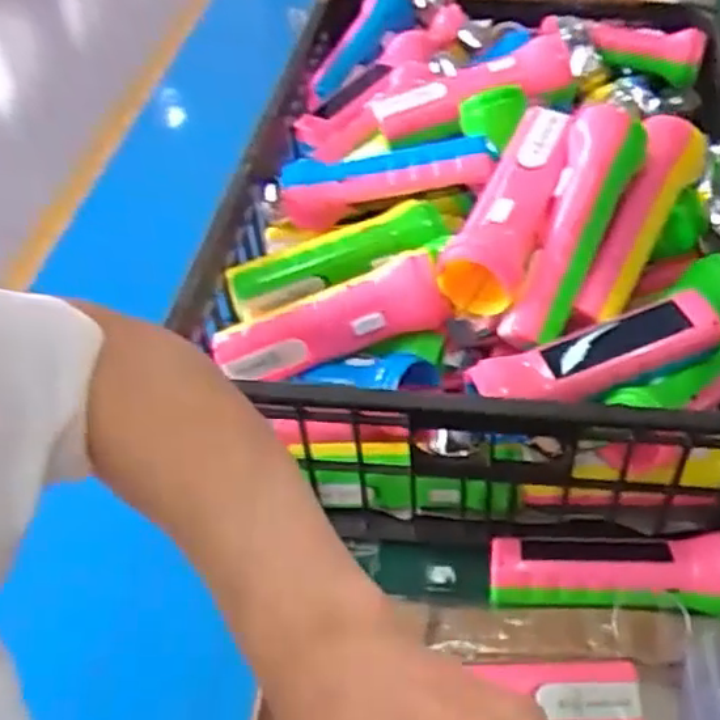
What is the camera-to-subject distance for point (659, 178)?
54.1cm

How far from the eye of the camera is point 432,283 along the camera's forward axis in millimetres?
542

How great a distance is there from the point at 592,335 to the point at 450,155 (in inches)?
7.01

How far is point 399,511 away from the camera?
0.55 metres

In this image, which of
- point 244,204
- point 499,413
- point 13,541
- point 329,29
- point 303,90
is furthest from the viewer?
point 329,29

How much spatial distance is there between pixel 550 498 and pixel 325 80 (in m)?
0.48

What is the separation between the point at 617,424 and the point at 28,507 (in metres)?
0.29

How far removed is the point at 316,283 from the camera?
0.58 meters

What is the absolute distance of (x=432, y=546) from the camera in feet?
1.77

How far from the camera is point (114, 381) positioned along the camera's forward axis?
0.35 meters

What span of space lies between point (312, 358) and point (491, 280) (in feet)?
0.44

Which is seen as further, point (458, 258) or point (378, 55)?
point (378, 55)

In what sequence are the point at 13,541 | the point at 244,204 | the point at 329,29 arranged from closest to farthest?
the point at 13,541, the point at 244,204, the point at 329,29

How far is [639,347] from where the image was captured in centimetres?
48.4

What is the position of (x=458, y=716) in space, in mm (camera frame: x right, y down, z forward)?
(28, 102, 226)

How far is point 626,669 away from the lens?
16.91 inches

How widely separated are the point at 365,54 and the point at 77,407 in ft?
1.95

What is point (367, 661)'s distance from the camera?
0.25 m

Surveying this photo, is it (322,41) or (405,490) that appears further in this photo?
(322,41)

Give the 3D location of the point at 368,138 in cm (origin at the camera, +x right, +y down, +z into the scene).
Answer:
(1.0, -18.5, 72.1)

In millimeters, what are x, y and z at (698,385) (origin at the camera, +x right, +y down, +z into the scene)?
(211, 15, 495)

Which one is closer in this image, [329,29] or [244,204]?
[244,204]
